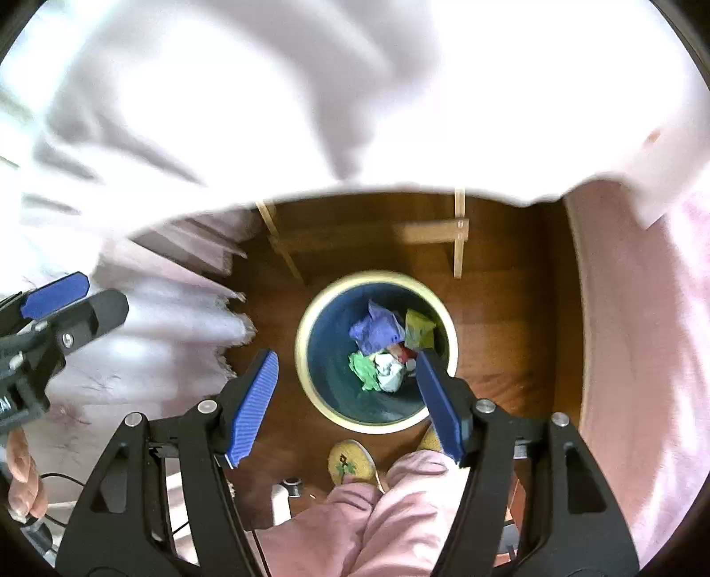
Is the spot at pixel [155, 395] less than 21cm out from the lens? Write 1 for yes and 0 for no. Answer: 0
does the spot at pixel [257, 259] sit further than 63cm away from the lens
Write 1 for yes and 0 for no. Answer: 1
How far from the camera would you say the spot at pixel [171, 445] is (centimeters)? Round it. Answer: 6cm
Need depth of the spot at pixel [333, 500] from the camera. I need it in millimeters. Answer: 423mm
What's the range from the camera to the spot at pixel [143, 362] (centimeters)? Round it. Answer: 48cm
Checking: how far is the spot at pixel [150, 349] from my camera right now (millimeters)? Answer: 503mm
